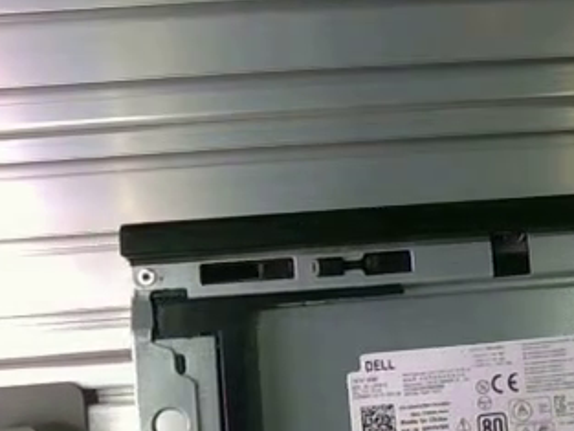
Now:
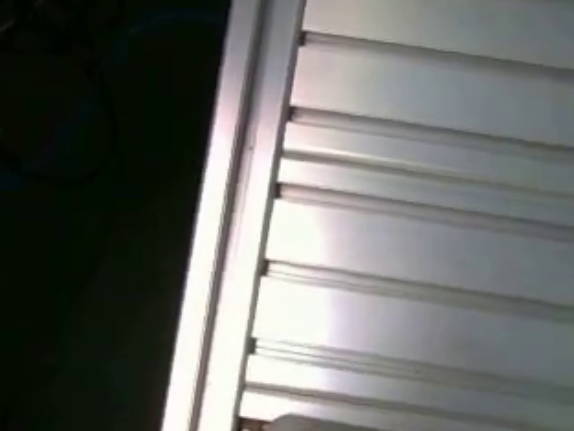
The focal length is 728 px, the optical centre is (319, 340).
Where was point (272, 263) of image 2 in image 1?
out of view
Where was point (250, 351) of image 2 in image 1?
out of view
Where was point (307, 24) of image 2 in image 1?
out of view
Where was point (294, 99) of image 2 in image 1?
out of view
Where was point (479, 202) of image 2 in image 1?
out of view
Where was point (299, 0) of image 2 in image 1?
out of view
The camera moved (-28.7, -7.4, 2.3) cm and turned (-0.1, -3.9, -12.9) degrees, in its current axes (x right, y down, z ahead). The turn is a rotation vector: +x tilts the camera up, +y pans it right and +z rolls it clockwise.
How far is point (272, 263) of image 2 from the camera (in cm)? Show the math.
In image 1: out of view, so can't triangulate
Depth by eye ≈ 36.8 cm
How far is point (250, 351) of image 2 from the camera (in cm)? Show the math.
In image 1: out of view, so can't triangulate
Depth by eye ≈ 36.7 cm
